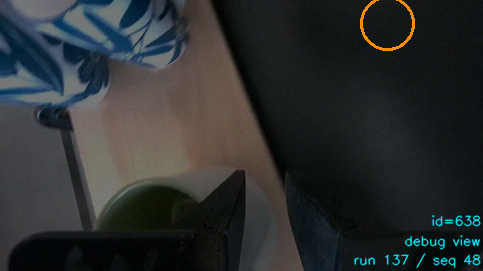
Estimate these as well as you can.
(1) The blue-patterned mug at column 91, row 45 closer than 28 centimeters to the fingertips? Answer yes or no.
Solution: Yes
